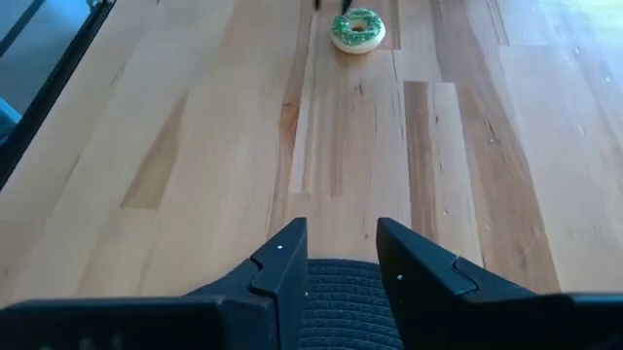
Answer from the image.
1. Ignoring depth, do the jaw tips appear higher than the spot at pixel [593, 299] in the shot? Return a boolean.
True.
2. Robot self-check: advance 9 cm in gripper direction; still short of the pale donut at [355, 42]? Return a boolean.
true
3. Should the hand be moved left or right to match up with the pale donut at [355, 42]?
I'm going with right.
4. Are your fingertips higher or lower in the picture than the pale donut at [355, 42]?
The fingertips are lower in the picture.
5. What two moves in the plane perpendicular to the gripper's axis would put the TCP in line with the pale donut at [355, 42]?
Move 2.4 cm to the right and 6.9 cm up.
